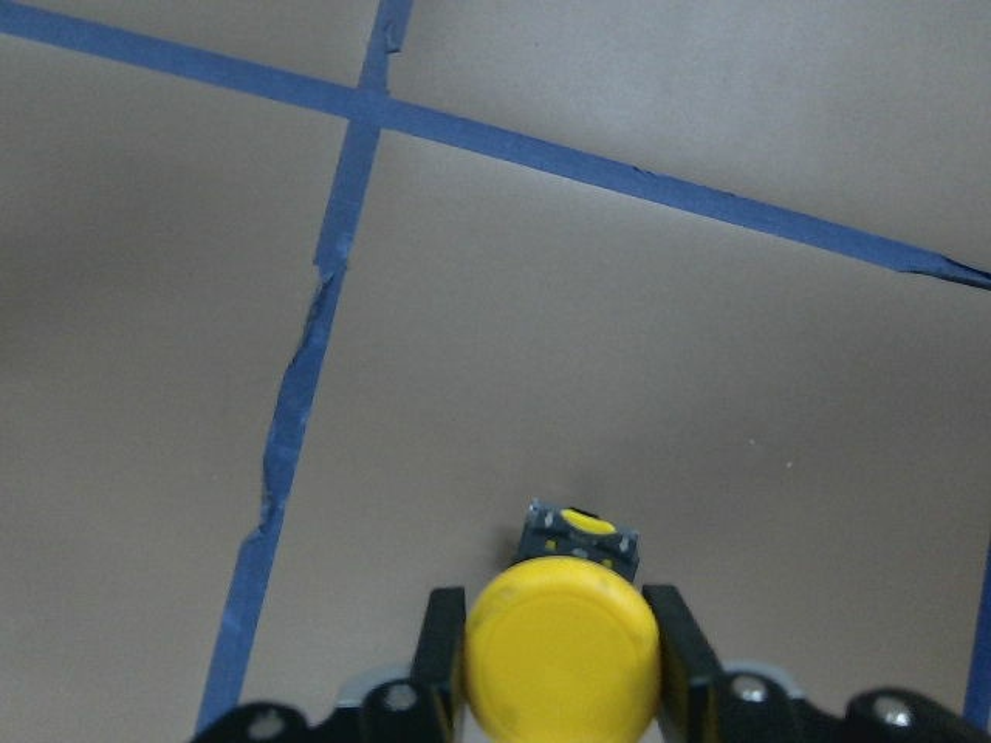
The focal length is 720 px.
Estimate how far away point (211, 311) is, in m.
0.210
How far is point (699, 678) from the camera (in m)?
0.118
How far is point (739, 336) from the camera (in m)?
0.234
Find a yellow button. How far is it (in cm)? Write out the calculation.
Position in the image: (562, 649)
Edge pixels: (466, 650), (658, 650)
Size in the image = 658 - 466 = 192 px
Actual size ≈ 3.7 cm
Depth = focal length · actual size / size in the image = 720 · 3.7 / 192 = 13.9 cm
